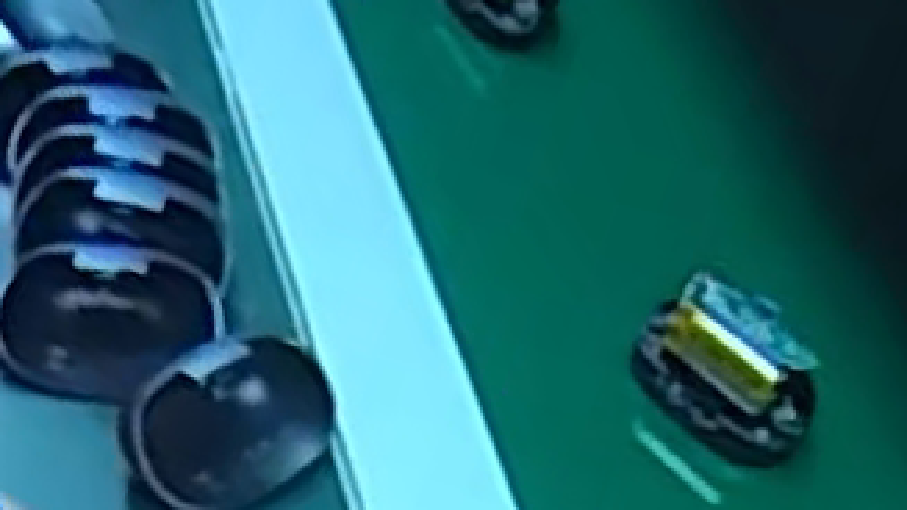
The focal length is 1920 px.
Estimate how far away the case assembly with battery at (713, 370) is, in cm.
52.7
